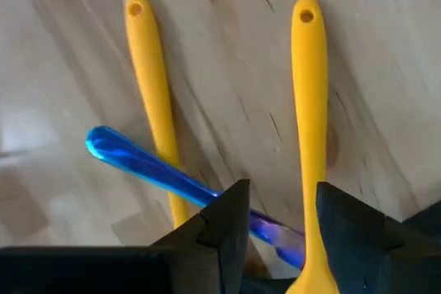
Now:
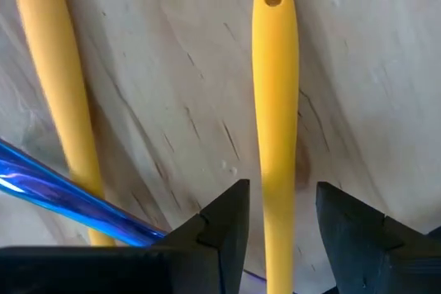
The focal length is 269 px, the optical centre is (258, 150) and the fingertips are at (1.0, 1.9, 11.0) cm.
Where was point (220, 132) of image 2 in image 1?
[266, 118]
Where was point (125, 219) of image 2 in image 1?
[194, 186]
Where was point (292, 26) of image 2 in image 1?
[322, 38]
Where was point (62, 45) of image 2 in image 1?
[156, 58]
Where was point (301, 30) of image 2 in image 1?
[330, 41]
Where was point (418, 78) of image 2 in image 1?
[427, 75]
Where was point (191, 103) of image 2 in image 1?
[244, 97]
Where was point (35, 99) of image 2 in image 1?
[133, 97]
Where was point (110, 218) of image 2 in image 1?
[184, 185]
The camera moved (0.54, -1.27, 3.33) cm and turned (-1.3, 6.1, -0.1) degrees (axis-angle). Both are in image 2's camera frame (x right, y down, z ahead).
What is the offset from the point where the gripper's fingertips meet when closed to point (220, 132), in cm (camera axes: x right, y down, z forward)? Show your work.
Match in image 1: (266, 118)
Lens distortion: small
Corrected for the turn = (266, 118) rotated by (1.3, -6.1, 0.1) degrees = (237, 112)
Disparity in y = 112 − 132 = -20 px
Pixels from centre = 112 − 150 = -38 px
Depth = (focal length × move down − pixels from centre × move ahead) ÷ disparity = (269 × (-1.27) − (-38) × 3.33) ÷ (-20) = (-341.63 − (-126.54)) ÷ (-20) = -215.09 ÷ (-20) = 10.8 cm
Right of the camera = (x − centre x) × depth ÷ focal length = (220 − 258) × 10.8 ÷ 269 = -1.5 cm
Down from the camera = (y − centre y) × depth ÷ focal length = (132 − 150) × 10.8 ÷ 269 = -0.7 cm
From the fingertips = (right, down, depth) − fingertips = (-1.5, -0.7, 10.8) − (1.0, 1.9, 11.0) = (-2.5, -2.6, -0.2) cm
Between the fingers? no
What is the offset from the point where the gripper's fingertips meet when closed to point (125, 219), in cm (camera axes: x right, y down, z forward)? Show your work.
Match in image 1: (194, 186)
Lens distortion: small
Corrected for the turn = (194, 186) rotated by (1.3, -6.1, 0.1) degrees = (163, 181)
Disparity in x = 163 − 125 = 38 px
Pixels from centre = 163 − 258 = -95 px
Depth = (focal length × move right − pixels from centre × move ahead) ÷ disparity = (269 × 0.54 − (-95) × 3.33) ÷ 38 = (145.26 − (-316.35)) ÷ 38 = 461.61 ÷ 38 = 12.1 cm
Right of the camera = (x − centre x) × depth ÷ focal length = (125 − 258) × 12.1 ÷ 269 = -6.0 cm
Down from the camera = (y − centre y) × depth ÷ focal length = (219 − 150) × 12.1 ÷ 269 = 3.1 cm
From the fingertips = (right, down, depth) − fingertips = (-6.0, 3.1, 12.1) − (1.0, 1.9, 11.0) = (-7.0, 1.2, 1.1) cm
Between the fingers? no
